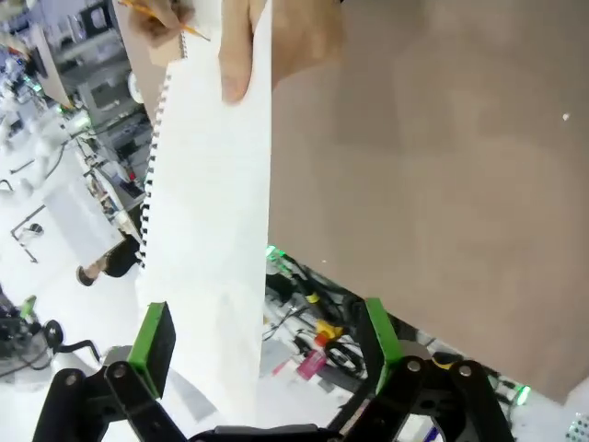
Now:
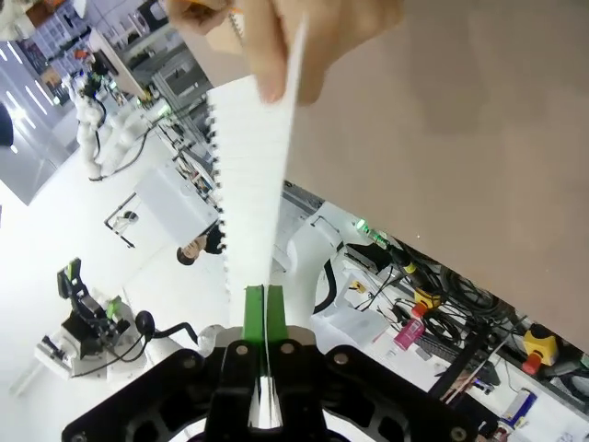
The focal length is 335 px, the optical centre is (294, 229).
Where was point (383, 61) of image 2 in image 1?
[314, 93]
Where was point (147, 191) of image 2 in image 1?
[56, 205]
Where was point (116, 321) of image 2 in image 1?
[29, 323]
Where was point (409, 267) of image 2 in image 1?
[312, 297]
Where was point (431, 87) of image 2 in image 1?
[354, 121]
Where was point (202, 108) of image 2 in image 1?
[119, 126]
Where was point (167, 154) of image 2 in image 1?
[79, 169]
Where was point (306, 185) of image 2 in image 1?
hidden
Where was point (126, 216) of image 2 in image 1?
[32, 229]
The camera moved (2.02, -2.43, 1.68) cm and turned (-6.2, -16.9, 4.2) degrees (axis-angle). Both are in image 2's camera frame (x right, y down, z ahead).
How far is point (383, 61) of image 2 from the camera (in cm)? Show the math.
In image 1: (314, 93)
Lens distortion: too large to triangulate
Depth: about 28.6 cm
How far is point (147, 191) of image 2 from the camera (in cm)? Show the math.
In image 1: (56, 205)
Lens distortion: too large to triangulate
Depth: about 232.0 cm
